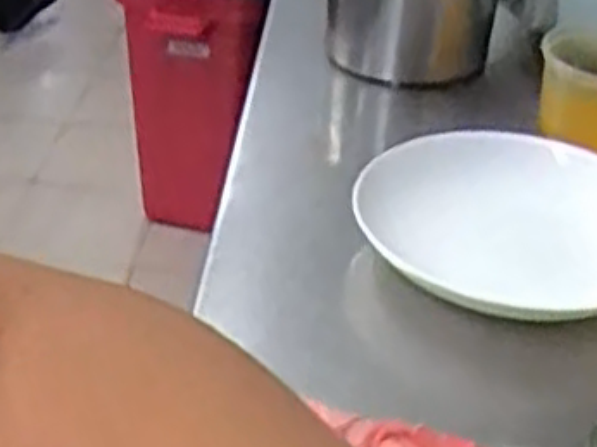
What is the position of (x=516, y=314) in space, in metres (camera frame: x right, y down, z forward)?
(0.163, 0.068, 0.843)

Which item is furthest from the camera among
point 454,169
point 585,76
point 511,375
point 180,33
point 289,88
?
point 180,33

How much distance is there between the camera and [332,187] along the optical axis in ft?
3.996

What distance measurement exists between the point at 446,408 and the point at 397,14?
1.656 ft

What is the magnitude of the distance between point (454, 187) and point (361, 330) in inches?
6.42

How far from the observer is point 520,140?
987 millimetres

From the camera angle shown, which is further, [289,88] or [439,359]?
[289,88]

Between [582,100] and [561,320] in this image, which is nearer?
[561,320]

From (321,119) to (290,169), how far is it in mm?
74

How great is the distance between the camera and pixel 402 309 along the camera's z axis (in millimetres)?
859

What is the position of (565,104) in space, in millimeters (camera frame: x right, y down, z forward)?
(262, -117, 1119)

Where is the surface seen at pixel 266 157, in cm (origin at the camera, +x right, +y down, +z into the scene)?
(-3.4, -7.0, 120.0)

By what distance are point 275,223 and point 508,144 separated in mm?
278

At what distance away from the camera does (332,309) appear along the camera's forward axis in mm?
877

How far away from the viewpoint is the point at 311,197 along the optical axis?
47.49 inches

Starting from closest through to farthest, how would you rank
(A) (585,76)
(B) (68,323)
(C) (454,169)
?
(B) (68,323), (C) (454,169), (A) (585,76)

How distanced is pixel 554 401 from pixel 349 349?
0.158m

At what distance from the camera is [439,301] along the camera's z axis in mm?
850

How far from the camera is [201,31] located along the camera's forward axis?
89.35 inches

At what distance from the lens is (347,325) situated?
0.864m

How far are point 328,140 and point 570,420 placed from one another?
478 mm

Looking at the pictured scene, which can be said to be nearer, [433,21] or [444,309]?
[444,309]

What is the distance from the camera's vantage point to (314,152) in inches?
47.99
